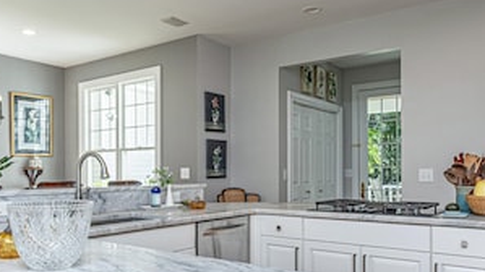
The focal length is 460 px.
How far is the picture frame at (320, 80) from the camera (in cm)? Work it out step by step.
Endpoints: (321, 65), (320, 98)
True span ≈ 40.6 cm
Span in pixels = sqrt((321 - 320)^2 + (98 - 65)^2) = 33 px
Depth = focal length * true span / span in pixels = 460 * 40.6 / 33 = 565.9 cm
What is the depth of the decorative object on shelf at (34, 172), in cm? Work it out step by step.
Endpoints: (33, 155), (33, 188)
True span ≈ 27.8 cm
Span in pixels = 188 - 155 = 33 px
Depth = focal length * true span / span in pixels = 460 * 27.8 / 33 = 387.5 cm
